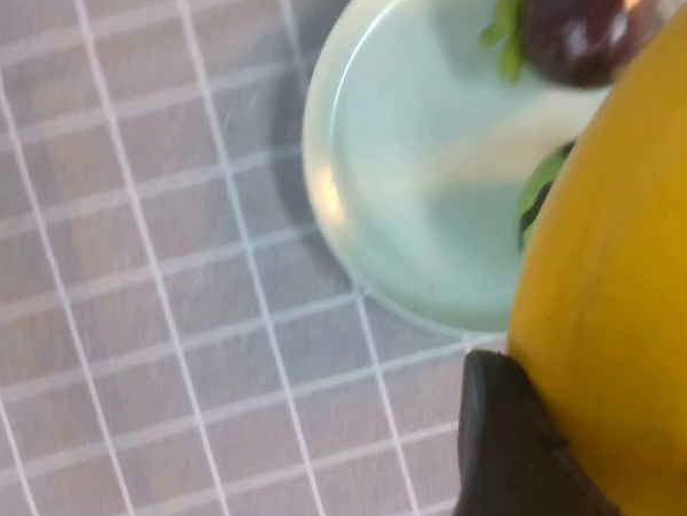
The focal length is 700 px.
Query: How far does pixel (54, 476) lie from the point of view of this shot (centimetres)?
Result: about 37.3 centimetres
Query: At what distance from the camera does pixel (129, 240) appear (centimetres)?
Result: about 36.2 centimetres
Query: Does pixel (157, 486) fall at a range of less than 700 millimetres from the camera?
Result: yes
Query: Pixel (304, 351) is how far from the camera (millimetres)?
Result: about 363 millimetres
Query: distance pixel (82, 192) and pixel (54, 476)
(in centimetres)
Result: about 15.1 centimetres
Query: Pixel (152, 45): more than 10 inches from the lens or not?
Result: yes
